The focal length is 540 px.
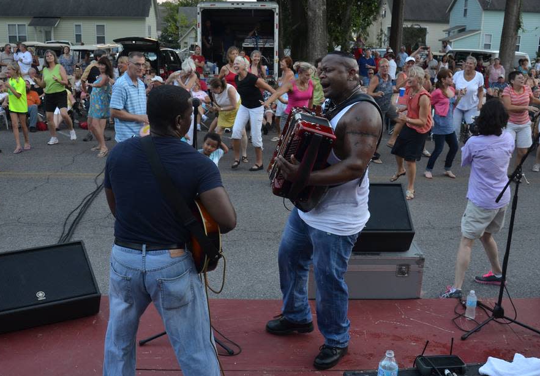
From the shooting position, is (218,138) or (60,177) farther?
(60,177)

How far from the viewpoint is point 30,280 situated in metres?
4.05

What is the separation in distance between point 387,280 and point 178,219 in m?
2.49

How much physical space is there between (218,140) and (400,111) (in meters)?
4.71

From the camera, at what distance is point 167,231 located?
8.57 ft

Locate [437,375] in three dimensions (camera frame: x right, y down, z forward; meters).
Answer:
(0.82, 0.91, 2.64)

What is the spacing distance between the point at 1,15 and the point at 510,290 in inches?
1954

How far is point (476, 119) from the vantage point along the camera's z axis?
4.90 metres

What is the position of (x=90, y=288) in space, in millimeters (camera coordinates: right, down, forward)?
(-1355, 758, 4133)

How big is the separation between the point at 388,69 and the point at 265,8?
712 cm

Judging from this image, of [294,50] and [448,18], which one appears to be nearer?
[294,50]

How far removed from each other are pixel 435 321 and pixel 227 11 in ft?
50.2

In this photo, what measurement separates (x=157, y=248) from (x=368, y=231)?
225 cm

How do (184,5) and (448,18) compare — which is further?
(184,5)

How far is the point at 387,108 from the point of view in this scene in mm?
11308

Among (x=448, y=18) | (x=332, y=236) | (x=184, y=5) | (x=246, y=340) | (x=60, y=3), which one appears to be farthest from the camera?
(x=184, y=5)

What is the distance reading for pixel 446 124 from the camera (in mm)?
9167

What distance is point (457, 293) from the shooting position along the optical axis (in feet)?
15.6

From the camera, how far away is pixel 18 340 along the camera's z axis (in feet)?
12.7

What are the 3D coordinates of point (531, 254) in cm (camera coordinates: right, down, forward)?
(299, 76, 619)

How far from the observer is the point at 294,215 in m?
3.64

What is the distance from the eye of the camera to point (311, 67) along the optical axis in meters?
9.24

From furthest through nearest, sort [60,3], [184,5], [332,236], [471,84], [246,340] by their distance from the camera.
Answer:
[184,5] > [60,3] > [471,84] > [246,340] > [332,236]
